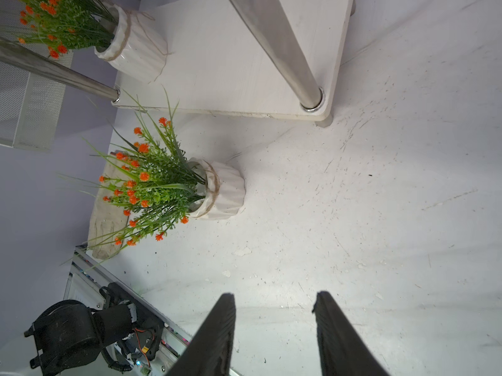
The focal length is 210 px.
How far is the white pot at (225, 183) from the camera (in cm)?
30.9
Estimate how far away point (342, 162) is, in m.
0.294
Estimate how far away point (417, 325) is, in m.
0.236
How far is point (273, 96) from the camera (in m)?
0.282
